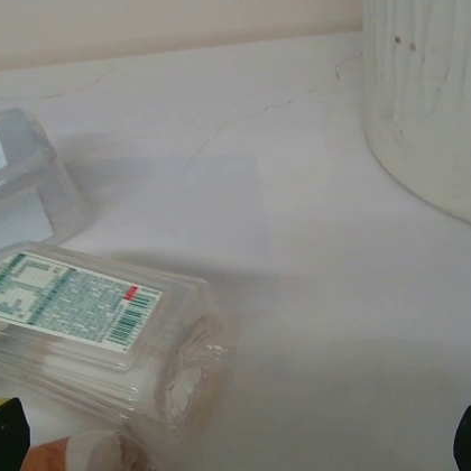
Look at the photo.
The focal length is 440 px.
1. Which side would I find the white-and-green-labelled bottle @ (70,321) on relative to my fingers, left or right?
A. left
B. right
A
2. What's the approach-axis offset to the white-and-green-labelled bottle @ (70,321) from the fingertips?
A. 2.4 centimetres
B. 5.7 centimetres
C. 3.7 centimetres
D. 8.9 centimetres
B
